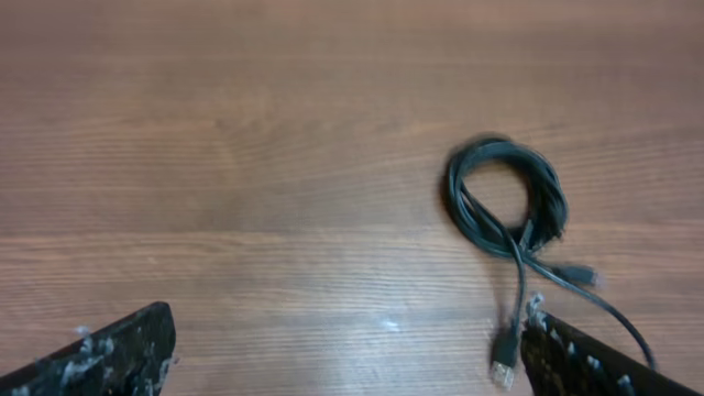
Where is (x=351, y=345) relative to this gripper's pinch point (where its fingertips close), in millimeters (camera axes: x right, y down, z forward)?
(0, 75, 169)

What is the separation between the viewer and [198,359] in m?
0.251

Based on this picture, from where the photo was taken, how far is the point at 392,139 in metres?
0.361

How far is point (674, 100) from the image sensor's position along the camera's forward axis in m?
0.426

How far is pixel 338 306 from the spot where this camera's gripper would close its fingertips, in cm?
18.9

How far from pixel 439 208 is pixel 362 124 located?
116 millimetres

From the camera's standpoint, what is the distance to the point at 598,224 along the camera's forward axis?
13.11 inches

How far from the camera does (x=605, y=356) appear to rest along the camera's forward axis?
6.7 cm

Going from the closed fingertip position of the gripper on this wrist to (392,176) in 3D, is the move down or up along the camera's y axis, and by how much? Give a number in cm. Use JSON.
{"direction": "up", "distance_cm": 5.5}

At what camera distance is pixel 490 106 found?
39.5 cm

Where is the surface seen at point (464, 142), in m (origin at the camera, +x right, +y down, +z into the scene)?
(0.115, -0.058, 0.368)

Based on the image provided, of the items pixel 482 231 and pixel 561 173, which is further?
pixel 561 173

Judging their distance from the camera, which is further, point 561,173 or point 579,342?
point 561,173

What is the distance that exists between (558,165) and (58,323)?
0.453 meters

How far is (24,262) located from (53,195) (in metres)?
0.059

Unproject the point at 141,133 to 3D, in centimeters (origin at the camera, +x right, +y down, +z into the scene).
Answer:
(-20.3, -6.2, 34.0)

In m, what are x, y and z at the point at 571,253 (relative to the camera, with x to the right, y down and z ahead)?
(0.194, 0.049, 0.316)

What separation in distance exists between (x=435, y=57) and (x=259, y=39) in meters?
0.209

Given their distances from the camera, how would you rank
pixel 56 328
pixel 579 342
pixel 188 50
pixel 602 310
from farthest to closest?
pixel 188 50 > pixel 602 310 > pixel 56 328 > pixel 579 342

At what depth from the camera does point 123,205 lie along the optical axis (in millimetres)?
303

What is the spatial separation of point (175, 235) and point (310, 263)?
0.114 m

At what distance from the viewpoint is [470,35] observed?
453mm

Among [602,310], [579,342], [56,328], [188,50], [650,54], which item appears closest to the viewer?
[579,342]

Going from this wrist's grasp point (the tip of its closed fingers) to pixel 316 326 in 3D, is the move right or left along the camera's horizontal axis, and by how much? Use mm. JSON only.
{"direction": "left", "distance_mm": 27}

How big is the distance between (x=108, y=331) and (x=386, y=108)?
343 mm

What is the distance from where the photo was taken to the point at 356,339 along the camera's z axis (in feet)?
0.875

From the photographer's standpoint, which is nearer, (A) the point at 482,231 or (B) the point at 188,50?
(A) the point at 482,231
